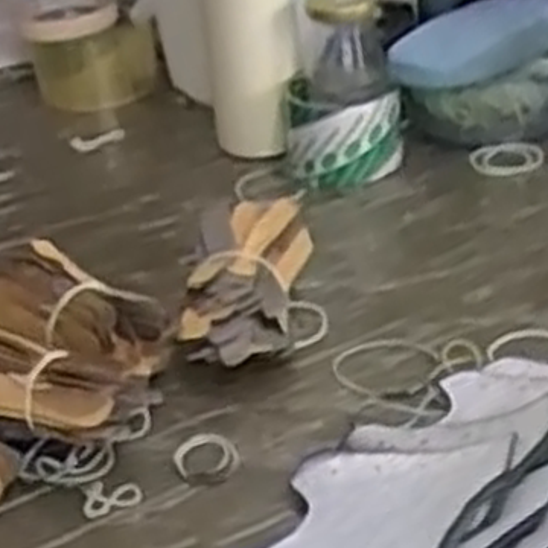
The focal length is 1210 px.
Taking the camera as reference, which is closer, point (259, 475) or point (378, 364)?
point (259, 475)

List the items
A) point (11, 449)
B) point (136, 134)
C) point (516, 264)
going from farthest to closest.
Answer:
point (136, 134), point (516, 264), point (11, 449)

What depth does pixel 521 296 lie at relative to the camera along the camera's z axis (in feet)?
2.33

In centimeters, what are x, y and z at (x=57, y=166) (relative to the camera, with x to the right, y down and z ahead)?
(-16.6, -8.2, 92.4)

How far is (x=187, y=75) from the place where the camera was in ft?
3.36

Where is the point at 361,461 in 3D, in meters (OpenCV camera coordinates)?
(0.041, 0.088, 0.569)

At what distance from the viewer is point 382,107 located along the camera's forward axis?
0.83 meters

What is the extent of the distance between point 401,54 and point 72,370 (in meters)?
0.36

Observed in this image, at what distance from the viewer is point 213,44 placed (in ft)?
3.12

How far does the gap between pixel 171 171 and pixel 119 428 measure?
32.3 centimetres

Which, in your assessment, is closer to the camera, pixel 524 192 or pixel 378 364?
pixel 378 364

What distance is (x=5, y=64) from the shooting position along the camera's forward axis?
1072mm

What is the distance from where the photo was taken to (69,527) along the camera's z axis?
571mm

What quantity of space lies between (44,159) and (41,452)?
0.37 meters

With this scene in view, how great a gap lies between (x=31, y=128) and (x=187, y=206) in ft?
0.72

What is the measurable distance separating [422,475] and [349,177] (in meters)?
0.33

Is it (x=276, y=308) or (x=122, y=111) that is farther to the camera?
(x=122, y=111)

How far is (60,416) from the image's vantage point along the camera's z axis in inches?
23.12

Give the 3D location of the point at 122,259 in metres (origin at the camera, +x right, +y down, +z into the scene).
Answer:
(-0.100, -0.010, 0.801)

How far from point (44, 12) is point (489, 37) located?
0.37 m

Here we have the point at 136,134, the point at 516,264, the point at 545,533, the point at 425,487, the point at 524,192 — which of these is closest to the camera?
the point at 545,533

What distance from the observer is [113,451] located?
611mm

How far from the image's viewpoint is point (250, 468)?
1.967ft
